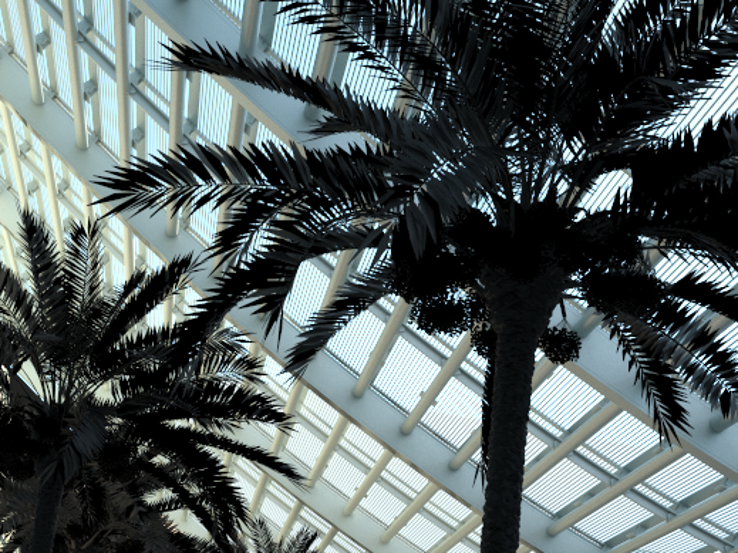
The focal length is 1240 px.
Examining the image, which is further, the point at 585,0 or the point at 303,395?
the point at 303,395

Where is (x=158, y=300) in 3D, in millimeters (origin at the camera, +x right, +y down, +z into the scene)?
(-2287, 290, 13983)

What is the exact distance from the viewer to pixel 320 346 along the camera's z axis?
992 centimetres

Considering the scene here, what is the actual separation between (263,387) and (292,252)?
1640 centimetres

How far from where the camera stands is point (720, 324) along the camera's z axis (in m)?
12.4

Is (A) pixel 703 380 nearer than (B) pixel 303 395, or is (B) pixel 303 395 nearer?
(A) pixel 703 380

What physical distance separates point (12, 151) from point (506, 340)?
17.5m

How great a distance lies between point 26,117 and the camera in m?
20.7

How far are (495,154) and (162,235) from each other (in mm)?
14142

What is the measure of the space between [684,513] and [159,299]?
297 inches

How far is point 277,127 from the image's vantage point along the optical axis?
1455cm

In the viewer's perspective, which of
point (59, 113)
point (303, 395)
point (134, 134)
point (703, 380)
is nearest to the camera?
point (703, 380)

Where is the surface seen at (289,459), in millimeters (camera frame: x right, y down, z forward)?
(-1657, 3725, 25536)

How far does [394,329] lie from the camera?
17.1 m

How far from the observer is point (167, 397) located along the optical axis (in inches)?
479

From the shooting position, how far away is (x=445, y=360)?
17197mm

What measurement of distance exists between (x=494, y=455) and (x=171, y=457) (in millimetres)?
5957

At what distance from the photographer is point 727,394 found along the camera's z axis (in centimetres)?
953

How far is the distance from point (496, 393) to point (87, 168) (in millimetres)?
13980

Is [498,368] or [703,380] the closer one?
[498,368]

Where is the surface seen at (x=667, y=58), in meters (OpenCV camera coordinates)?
(1.68, -1.19, 7.31)

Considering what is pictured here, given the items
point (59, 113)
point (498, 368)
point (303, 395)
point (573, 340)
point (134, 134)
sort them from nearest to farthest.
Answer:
point (498, 368)
point (573, 340)
point (134, 134)
point (59, 113)
point (303, 395)

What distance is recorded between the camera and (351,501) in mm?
24280
